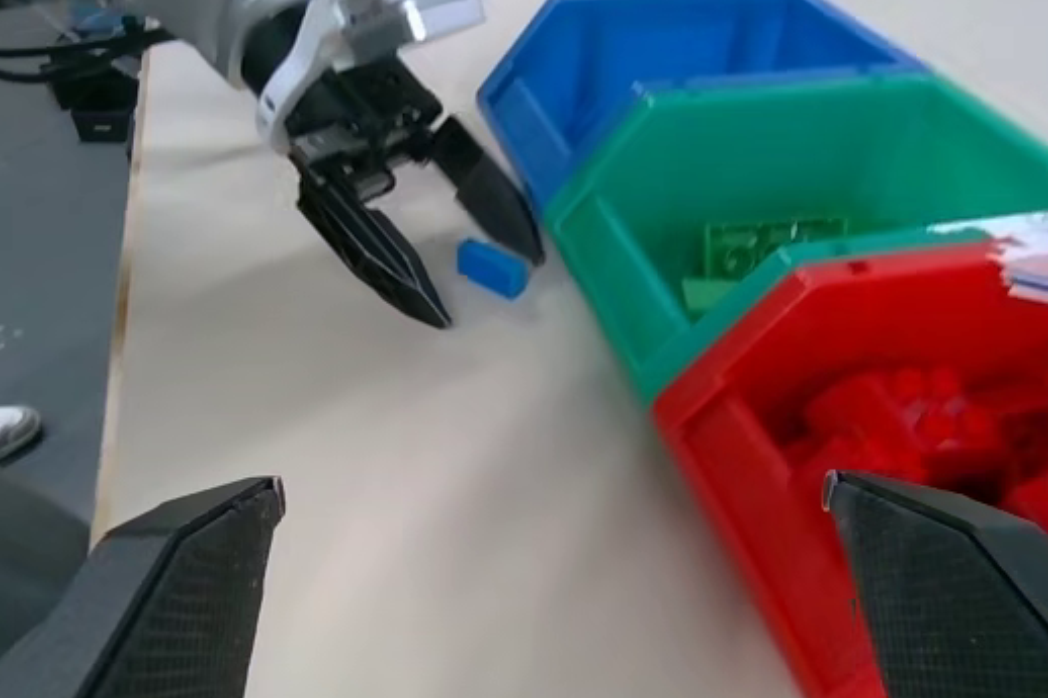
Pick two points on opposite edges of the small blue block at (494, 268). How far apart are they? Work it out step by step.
Physical span ≈ 3.4 cm
Edges: (458, 250), (526, 284)
Apparent span = sqrt((526 - 458)^2 + (284 - 250)^2) = 76 px
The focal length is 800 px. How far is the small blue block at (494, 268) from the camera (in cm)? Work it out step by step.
Distance = focal length * physical span / apparent span = 800 * 3.4 / 76 = 35.8 cm
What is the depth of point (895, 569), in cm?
8.7
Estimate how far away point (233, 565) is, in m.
0.083
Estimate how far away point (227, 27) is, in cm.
31.2
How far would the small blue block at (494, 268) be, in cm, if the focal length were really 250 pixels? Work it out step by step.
Distance = focal length * physical span / apparent span = 250 * 3.4 / 76 = 11.2 cm
